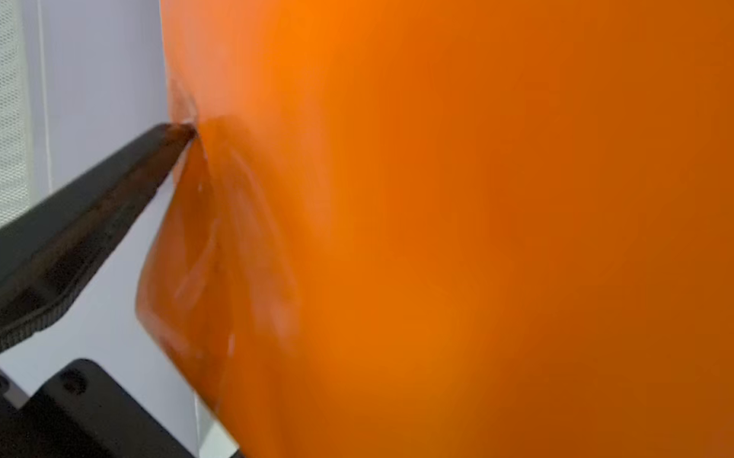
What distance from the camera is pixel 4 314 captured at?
0.119 meters

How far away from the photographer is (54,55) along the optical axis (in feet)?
1.875

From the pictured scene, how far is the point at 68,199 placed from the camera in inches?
4.07

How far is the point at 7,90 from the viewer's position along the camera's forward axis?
45.7 cm

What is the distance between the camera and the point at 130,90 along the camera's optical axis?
1.995ft

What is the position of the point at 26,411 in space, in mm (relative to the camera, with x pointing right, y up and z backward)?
(-87, -43, -143)

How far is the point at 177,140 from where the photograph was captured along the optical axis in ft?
0.354

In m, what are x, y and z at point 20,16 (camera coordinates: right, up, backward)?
(-0.320, 0.186, -0.476)

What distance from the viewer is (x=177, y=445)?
159 millimetres

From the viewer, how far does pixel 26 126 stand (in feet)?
1.571

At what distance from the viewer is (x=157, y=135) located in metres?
0.107

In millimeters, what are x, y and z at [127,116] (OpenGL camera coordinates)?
(-279, 127, -608)
